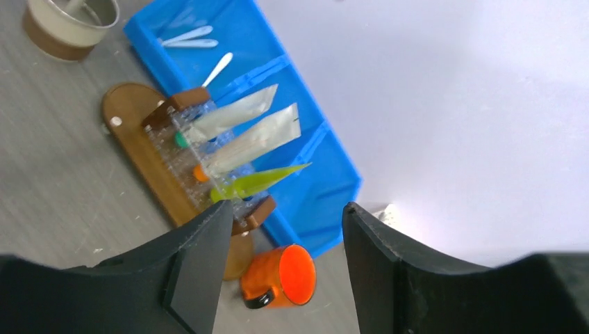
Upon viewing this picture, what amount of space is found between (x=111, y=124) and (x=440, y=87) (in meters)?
0.652

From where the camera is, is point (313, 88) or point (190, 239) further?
point (313, 88)

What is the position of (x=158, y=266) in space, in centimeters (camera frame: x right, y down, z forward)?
(-3.1, 2.2, 6.9)

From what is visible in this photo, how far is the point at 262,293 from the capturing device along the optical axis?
0.427 meters

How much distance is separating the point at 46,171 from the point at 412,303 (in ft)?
1.269

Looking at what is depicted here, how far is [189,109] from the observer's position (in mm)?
374

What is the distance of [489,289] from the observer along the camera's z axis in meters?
0.044

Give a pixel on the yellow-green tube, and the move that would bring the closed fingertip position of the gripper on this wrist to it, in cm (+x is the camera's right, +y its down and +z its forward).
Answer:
(260, 181), offset (-3.4, -0.5, 22.2)

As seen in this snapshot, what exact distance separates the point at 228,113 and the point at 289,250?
220 millimetres

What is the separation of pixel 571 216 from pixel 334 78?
0.632m

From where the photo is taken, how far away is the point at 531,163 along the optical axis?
0.663m

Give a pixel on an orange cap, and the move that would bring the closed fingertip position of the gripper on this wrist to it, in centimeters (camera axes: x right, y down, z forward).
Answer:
(201,174), offset (-11.4, -1.4, 24.1)

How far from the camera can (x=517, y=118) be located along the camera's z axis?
0.639 meters

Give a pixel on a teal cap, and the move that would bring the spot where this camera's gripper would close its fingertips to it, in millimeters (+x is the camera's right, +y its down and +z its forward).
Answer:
[181, 140], offset (-134, -57, 228)

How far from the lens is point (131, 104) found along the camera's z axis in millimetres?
394

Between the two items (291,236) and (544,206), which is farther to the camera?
(544,206)

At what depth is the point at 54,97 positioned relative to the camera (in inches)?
13.79

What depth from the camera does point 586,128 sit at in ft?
1.969

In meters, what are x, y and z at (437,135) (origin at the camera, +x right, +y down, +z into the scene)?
(0.354, -0.085, 0.719)

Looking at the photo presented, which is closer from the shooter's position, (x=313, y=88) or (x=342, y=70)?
(x=342, y=70)
